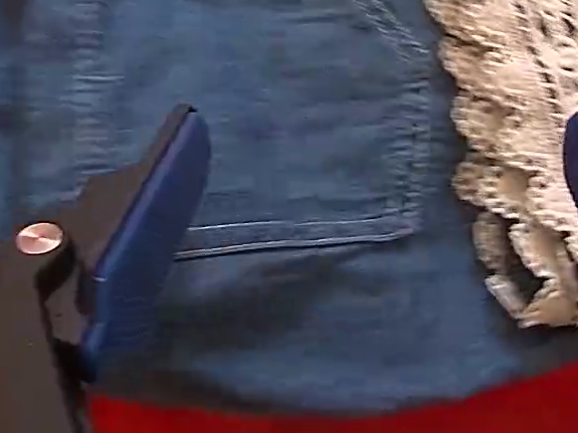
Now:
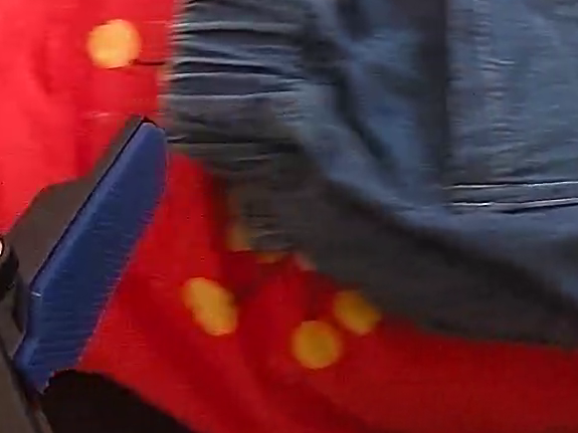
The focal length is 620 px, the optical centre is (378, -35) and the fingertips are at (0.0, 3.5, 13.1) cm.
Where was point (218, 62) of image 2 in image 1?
out of view
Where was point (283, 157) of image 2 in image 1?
out of view
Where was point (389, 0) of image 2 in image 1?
out of view
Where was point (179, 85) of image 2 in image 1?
out of view
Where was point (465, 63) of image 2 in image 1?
[48, 88]
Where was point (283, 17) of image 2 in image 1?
out of view
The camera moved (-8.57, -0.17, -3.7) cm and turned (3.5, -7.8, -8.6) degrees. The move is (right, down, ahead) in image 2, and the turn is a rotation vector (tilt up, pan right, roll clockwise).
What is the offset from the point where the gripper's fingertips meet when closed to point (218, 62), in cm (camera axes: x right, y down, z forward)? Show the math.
In image 1: out of view, so can't triangulate
Estimated depth ≈ 15.1 cm
Right of the camera = (x − centre x) × depth ÷ focal length = (218 − 378) × 15.1 ÷ 620 = -3.9 cm
Down from the camera = (y − centre y) × depth ÷ focal length = (62 − (-35)) × 15.1 ÷ 620 = 2.4 cm
Offset = (right, down, depth) − fingertips = (-3.9, 2.4, 15.1) − (0.0, 3.5, 13.1) = (-3.9, -1.1, 2.0) cm
Between the fingers? no
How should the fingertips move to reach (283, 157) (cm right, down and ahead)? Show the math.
In image 1: out of view, so can't triangulate
Estimated depth ≈ 14.5 cm
Right of the camera ≈ -2.3 cm
Down from the camera ≈ 4.7 cm
Offset = (right, down, depth) − fingertips = (-2.3, 4.7, 14.5) − (0.0, 3.5, 13.1) = (-2.3, 1.2, 1.4) cm
Between the fingers? maybe
